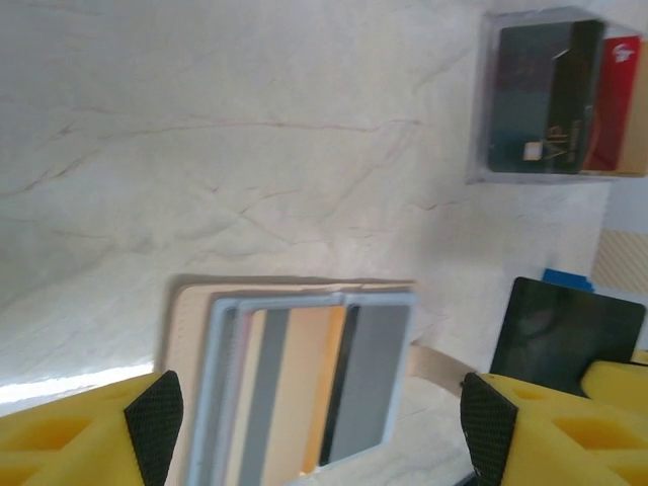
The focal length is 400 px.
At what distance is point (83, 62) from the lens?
0.112 m

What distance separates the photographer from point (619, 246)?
0.598m

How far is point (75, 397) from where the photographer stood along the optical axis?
0.074 metres

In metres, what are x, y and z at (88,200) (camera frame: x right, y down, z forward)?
(-0.069, -0.013, 0.119)

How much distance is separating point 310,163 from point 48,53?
99mm

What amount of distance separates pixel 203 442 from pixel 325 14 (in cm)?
18.3

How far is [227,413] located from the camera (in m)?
0.163

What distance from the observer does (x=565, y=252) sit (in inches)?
18.04

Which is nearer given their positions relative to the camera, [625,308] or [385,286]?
[625,308]

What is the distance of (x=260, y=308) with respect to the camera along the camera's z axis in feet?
0.546

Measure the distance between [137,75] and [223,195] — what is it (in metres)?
0.048

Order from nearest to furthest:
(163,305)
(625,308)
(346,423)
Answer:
(163,305)
(625,308)
(346,423)

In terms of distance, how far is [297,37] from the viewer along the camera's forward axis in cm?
15.9

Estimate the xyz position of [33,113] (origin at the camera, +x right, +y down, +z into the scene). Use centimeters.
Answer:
(-7.7, -3.5, 10.6)

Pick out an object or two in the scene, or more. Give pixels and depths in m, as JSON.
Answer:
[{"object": "small tray", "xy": [552, 96], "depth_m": 0.242}, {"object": "dark credit card", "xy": [567, 335], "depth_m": 0.178}, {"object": "holder", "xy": [295, 376], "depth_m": 0.184}]

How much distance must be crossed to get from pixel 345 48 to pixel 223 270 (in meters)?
0.112

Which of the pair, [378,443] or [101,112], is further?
[378,443]

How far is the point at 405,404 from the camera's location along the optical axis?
27.0 centimetres
